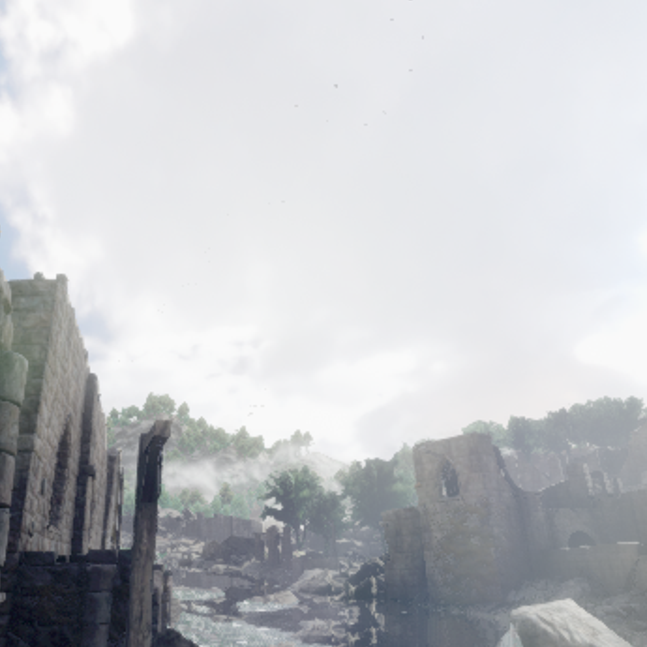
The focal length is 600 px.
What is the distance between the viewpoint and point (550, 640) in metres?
25.1

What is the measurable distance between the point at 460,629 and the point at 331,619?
459 inches

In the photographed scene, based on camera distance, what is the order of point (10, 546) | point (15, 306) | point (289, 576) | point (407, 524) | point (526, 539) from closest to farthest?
point (10, 546) → point (15, 306) → point (526, 539) → point (407, 524) → point (289, 576)

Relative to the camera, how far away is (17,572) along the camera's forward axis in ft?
34.2

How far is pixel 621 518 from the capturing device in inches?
1864

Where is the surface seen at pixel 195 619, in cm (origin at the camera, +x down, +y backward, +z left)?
(2098, -4184, 924)

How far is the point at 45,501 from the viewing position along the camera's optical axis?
14526 mm

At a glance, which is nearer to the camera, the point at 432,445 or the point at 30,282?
the point at 30,282

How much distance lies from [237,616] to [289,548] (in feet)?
82.5

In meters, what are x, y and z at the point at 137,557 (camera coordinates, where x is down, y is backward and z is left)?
(3.03, -7.58, 2.44)

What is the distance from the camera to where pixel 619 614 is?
32724 millimetres

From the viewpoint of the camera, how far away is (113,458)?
29.6 m

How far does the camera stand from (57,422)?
15.4 m

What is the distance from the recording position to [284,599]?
46.6m

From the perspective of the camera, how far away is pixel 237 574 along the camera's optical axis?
7410 centimetres

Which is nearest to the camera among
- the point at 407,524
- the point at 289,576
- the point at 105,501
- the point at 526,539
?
the point at 105,501

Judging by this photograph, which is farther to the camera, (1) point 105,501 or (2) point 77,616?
(1) point 105,501

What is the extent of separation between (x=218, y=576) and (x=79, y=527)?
196 ft

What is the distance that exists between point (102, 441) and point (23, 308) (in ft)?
54.0

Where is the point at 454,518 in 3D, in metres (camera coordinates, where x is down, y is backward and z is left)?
(14.13, -44.44, -9.21)

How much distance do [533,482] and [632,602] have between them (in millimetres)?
50813

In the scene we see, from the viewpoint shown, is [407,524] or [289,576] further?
[289,576]

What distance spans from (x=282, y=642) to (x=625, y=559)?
20.5 metres
